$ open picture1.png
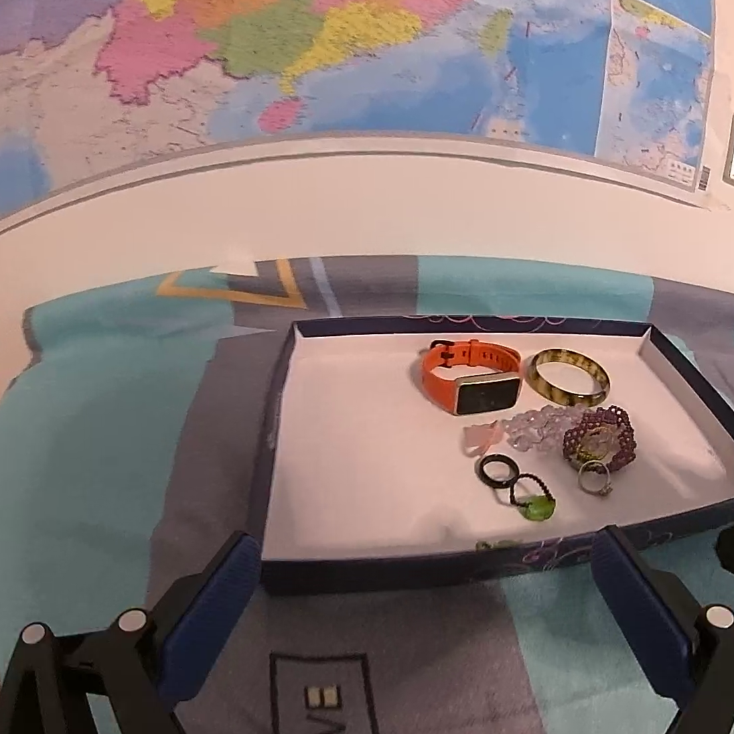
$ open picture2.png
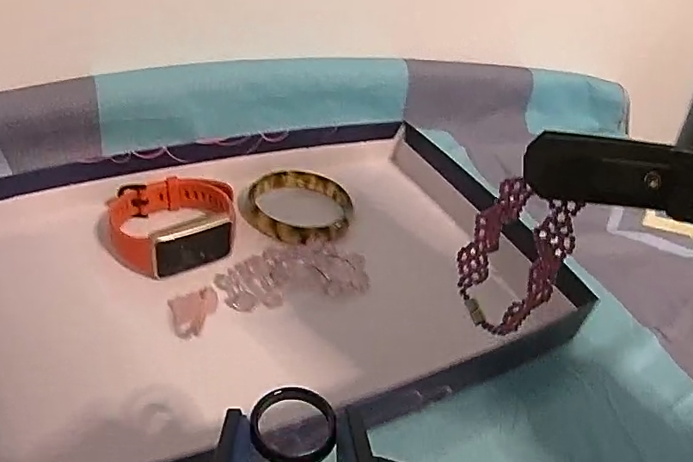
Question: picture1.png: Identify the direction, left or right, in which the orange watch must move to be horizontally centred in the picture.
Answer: left

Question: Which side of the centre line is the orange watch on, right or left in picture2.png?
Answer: left

